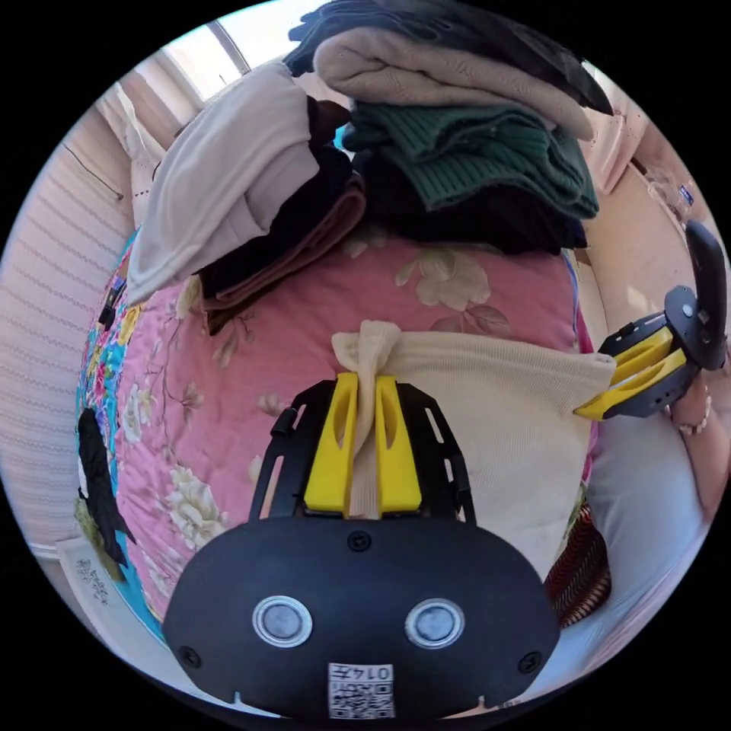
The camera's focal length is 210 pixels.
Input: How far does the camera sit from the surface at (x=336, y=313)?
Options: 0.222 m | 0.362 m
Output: 0.222 m
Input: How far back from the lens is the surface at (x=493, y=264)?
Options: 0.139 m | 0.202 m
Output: 0.202 m
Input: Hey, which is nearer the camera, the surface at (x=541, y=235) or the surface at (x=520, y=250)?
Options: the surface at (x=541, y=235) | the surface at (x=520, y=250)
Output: the surface at (x=541, y=235)
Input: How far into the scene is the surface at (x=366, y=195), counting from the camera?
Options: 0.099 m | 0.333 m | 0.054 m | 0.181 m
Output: 0.181 m
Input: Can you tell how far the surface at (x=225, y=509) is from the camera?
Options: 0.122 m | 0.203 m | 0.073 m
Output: 0.203 m
